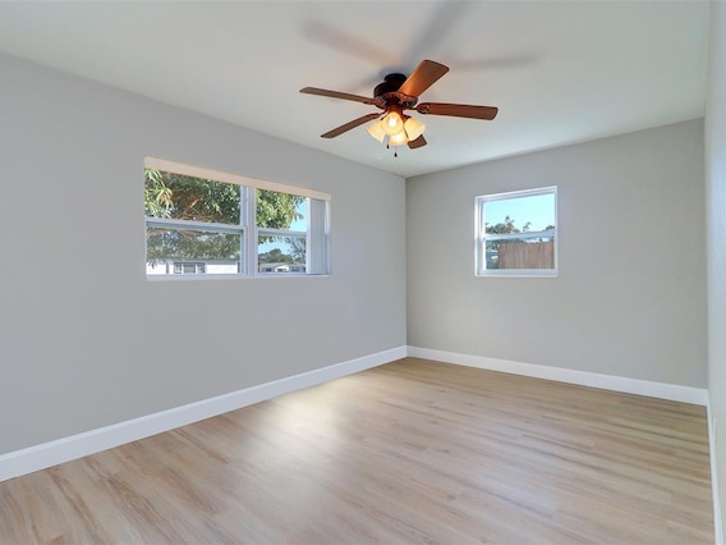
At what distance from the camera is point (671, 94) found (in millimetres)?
2763

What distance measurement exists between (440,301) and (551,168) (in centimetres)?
206

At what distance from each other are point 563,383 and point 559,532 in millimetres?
2541

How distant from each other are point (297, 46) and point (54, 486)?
291cm

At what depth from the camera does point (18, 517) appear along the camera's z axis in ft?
6.35

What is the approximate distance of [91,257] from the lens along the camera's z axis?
2.63 meters

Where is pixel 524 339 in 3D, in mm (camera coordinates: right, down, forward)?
(1859, 771, 4279)

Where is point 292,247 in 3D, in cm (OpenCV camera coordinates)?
(-75, -26, 401)

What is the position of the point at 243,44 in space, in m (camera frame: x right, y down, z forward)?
(-0.69, -1.32, 2.20)

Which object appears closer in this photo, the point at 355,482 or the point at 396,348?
the point at 355,482

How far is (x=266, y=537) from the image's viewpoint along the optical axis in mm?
1744

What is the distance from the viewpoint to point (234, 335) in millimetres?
3418

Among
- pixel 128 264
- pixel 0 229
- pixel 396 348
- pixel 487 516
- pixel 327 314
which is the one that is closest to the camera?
pixel 487 516

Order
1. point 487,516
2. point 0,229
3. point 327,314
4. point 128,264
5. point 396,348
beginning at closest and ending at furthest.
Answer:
point 487,516
point 0,229
point 128,264
point 327,314
point 396,348

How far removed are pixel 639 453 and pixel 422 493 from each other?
1.53 metres

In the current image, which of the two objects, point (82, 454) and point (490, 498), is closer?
point (490, 498)

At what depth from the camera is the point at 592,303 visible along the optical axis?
3.83 meters

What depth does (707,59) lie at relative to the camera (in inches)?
88.3

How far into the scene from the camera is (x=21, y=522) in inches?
74.8

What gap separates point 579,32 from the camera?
2.07 m

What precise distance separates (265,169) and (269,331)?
1571mm

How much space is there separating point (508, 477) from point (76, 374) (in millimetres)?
2844
